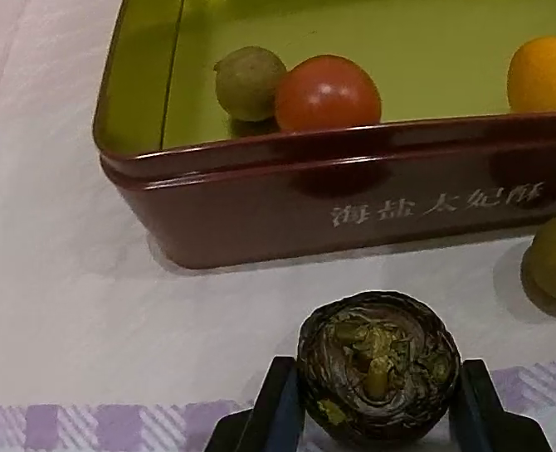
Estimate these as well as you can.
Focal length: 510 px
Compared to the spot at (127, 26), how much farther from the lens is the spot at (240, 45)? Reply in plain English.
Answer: Approximately 5.5 centimeters.
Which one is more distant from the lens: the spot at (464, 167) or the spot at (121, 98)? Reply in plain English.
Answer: The spot at (121, 98) is more distant.
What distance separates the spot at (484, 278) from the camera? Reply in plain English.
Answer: About 13.4 centimeters from the camera.
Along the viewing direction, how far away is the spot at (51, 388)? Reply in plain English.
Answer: 13.9 centimeters.
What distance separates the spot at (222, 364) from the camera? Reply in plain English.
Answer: The spot at (222, 364) sits about 13.5 centimeters away.
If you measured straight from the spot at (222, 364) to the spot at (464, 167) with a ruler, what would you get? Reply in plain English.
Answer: Roughly 8.1 centimeters.
